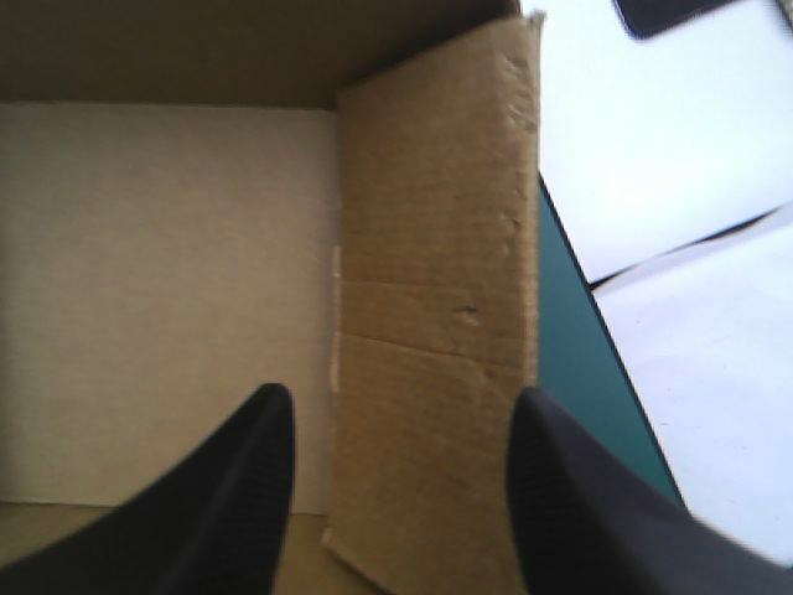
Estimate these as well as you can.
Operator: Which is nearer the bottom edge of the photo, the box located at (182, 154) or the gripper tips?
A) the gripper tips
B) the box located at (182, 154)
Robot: A) the gripper tips
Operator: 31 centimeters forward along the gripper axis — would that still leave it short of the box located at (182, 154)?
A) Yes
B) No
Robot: B) No
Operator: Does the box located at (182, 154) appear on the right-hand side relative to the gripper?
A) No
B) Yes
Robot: A) No
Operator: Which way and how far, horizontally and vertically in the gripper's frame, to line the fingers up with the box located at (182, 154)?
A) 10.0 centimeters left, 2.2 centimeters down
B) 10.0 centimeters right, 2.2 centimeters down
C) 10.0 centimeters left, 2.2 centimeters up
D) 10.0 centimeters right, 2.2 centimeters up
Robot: C) 10.0 centimeters left, 2.2 centimeters up
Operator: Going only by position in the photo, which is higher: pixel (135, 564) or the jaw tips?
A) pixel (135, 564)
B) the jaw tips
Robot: B) the jaw tips
